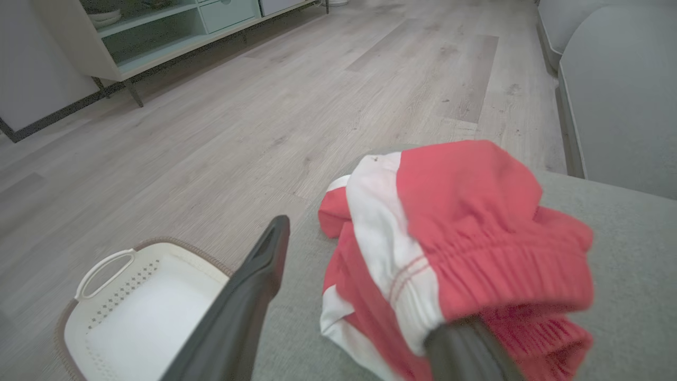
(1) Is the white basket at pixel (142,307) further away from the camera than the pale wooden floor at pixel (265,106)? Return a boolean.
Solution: false
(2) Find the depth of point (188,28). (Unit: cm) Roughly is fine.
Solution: 145 centimetres
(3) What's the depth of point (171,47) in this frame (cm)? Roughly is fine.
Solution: 134 centimetres
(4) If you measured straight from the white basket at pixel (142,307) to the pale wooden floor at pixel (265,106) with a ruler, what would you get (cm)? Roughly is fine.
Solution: 95 centimetres
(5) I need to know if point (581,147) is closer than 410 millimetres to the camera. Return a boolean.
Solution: false
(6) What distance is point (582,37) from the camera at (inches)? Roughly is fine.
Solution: 36 inches
